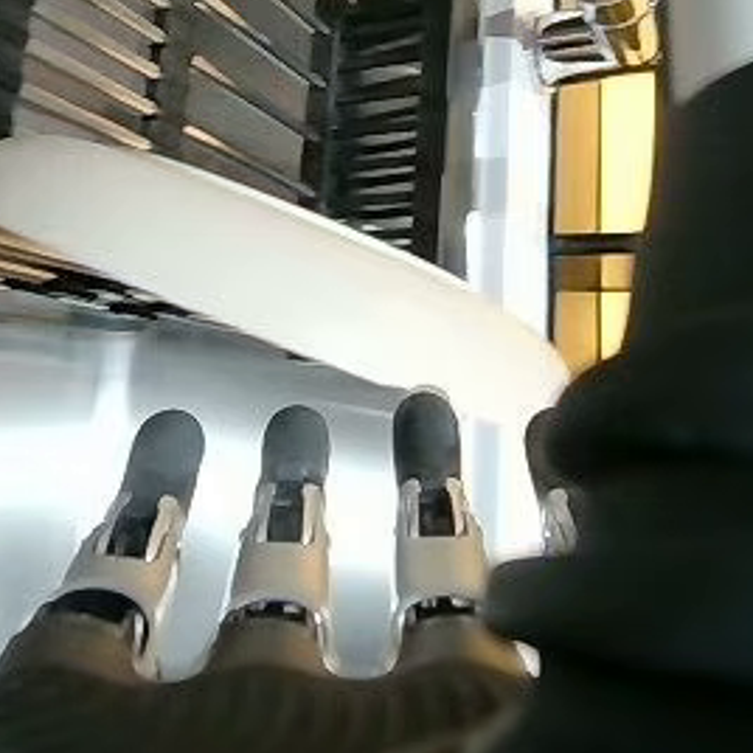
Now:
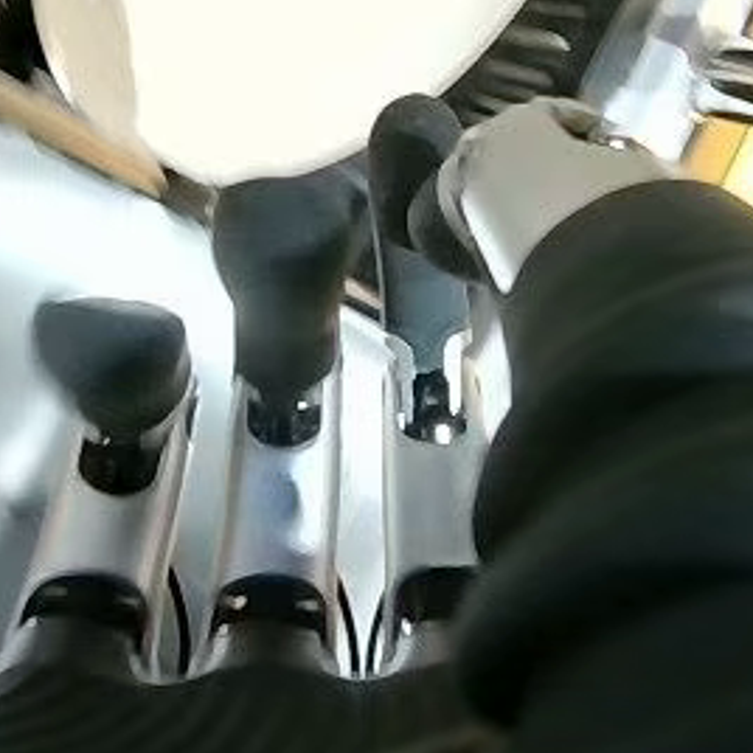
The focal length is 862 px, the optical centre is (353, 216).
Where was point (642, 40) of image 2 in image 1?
[479, 45]
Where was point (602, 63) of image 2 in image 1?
[456, 72]
